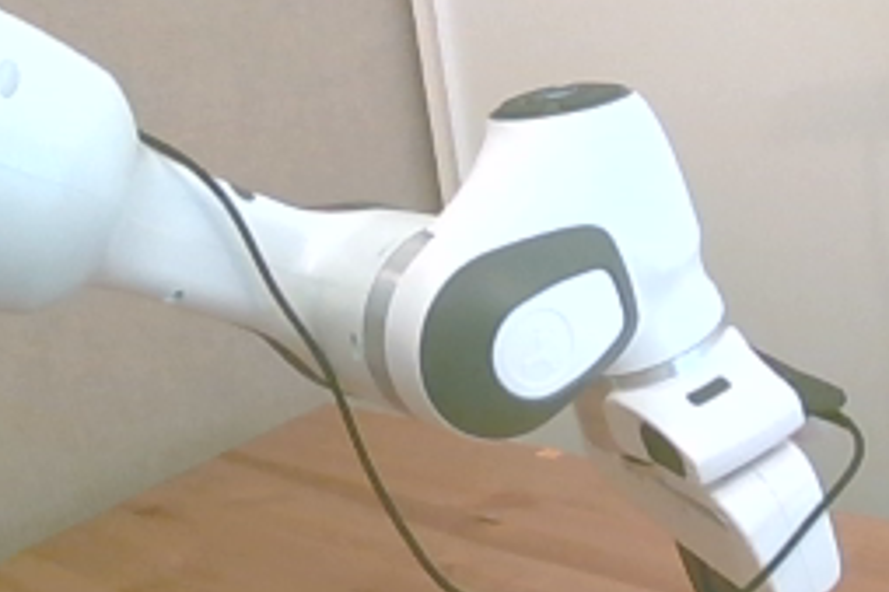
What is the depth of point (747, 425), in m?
0.62
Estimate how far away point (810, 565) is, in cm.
63.4
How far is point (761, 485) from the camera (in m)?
0.63
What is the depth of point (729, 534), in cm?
65.7
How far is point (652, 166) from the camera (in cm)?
62.8
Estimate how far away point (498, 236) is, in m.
0.59
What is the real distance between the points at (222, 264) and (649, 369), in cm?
20.2
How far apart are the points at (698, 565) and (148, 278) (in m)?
0.33
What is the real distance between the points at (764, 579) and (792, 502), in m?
0.04
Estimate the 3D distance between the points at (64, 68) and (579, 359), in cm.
24.4
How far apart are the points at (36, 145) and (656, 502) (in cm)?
39.6
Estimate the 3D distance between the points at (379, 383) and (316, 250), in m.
0.08
